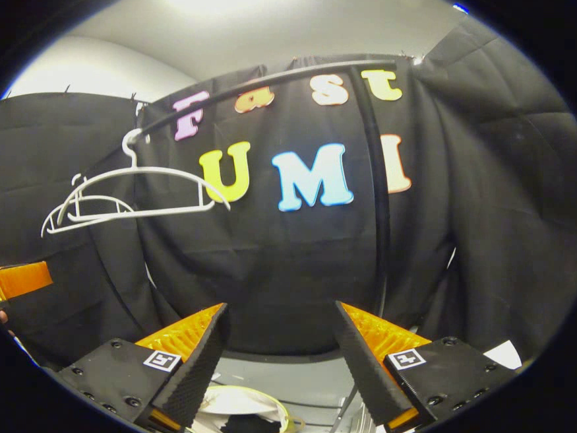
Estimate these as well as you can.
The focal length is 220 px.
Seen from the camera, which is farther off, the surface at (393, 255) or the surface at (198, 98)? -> the surface at (198, 98)
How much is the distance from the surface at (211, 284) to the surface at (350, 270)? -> 71.3 cm
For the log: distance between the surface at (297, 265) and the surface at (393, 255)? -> 45.7 cm
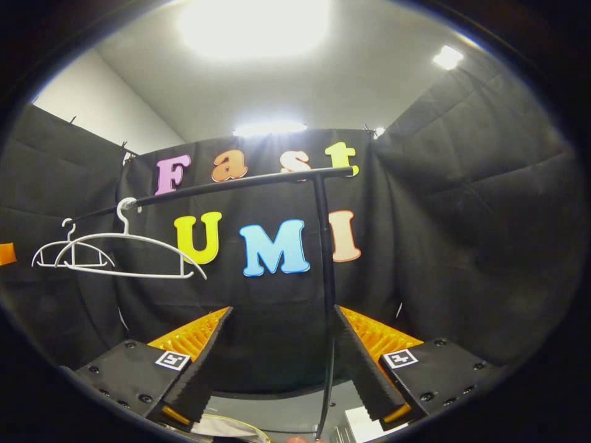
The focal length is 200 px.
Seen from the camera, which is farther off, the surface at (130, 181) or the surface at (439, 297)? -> the surface at (130, 181)
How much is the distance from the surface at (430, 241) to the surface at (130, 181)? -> 182.4 cm
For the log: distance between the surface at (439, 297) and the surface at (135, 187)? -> 186.3 cm
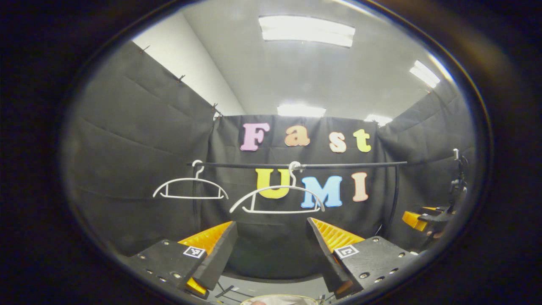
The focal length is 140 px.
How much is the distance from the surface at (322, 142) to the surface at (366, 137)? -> 45.6 cm
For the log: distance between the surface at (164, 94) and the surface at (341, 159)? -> 162.5 cm
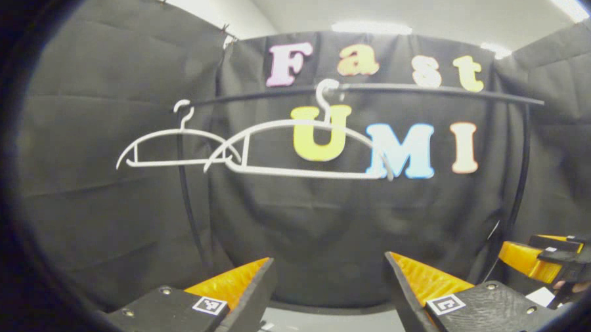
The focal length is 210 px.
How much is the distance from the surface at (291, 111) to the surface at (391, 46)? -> 63.1 cm
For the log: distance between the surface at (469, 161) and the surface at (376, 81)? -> 60.7 cm
